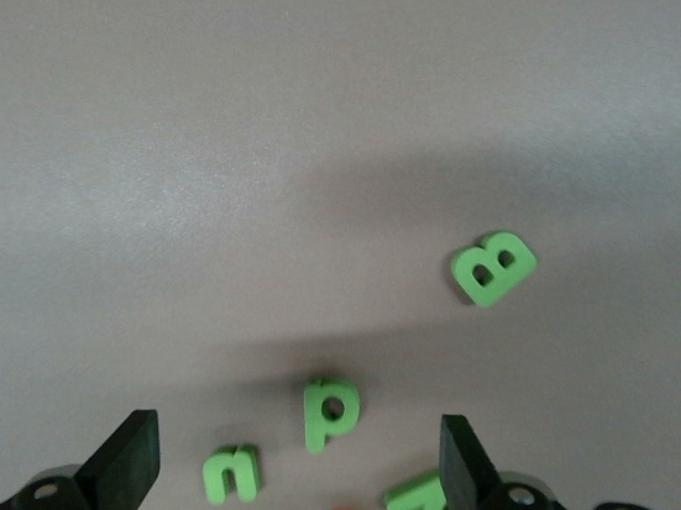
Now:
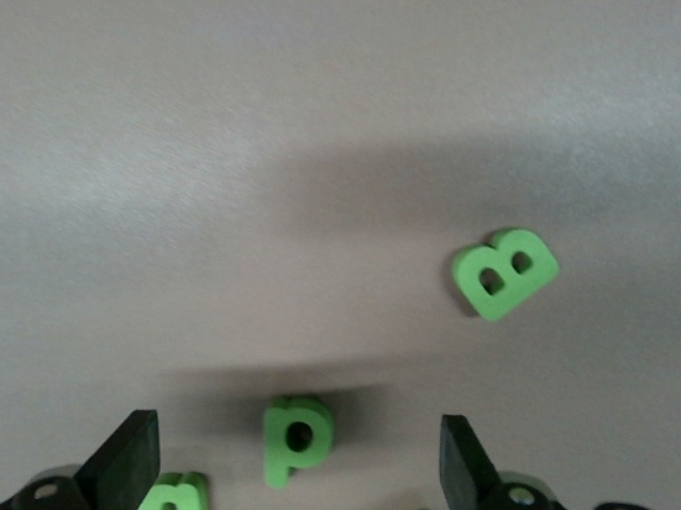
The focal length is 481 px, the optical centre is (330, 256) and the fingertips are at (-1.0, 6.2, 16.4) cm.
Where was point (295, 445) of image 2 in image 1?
[330, 416]
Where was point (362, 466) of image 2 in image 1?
[386, 431]
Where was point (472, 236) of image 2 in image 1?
[466, 239]
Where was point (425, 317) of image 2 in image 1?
[430, 306]
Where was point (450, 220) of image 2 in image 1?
[448, 225]
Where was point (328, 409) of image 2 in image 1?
[354, 384]
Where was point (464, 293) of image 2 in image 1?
[461, 285]
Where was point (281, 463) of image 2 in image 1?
[318, 432]
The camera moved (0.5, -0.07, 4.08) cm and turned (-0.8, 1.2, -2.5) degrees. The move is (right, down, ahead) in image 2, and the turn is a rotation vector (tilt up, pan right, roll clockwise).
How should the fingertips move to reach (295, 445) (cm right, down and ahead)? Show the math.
In image 1: (330, 416)
Lens distortion: small
With the camera's turn undone = (330, 416) rotated by (0.8, -1.2, 2.5) degrees = (313, 408)
Parallax in y = 408 − 445 = -37 px
Pixels from centre = 408 − 256 = 152 px
Depth = (focal length × move down − pixels from centre × move ahead) ÷ parallax = (481 × (-0.07) − 152 × 4.08) ÷ (-37) = (-33.67 − 620.16) ÷ (-37) = -653.83 ÷ (-37) = 17.7 cm
Right of the camera = (x − centre x) × depth ÷ focal length = (295 − 330) × 17.7 ÷ 481 = -1.3 cm
Down from the camera = (y − centre y) × depth ÷ focal length = (445 − 256) × 17.7 ÷ 481 = 7.0 cm
Offset = (right, down, depth) − fingertips = (-1.3, 7.0, 17.7) − (-1.0, 6.2, 16.4) = (-0.3, 0.8, 1.3) cm
Between the fingers? maybe
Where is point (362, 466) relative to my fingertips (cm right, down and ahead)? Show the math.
In image 1: (386, 431)
Lens distortion: small
With the camera's turn undone = (386, 431) rotated by (0.8, -1.2, 2.5) degrees = (368, 425)
Parallax in y = 425 − 466 = -41 px
Pixels from centre = 425 − 256 = 169 px
Depth = (focal length × move down − pixels from centre × move ahead) ÷ parallax = (481 × (-0.07) − 169 × 4.08) ÷ (-41) = (-33.67 − 689.52) ÷ (-41) = -723.19 ÷ (-41) = 17.6 cm
Right of the camera = (x − centre x) × depth ÷ focal length = (362 − 330) × 17.6 ÷ 481 = 1.2 cm
Down from the camera = (y − centre y) × depth ÷ focal length = (466 − 256) × 17.6 ÷ 481 = 7.7 cm
Offset = (right, down, depth) − fingertips = (1.2, 7.7, 17.6) − (-1.0, 6.2, 16.4) = (2.2, 1.5, 1.2) cm
Between the fingers? maybe
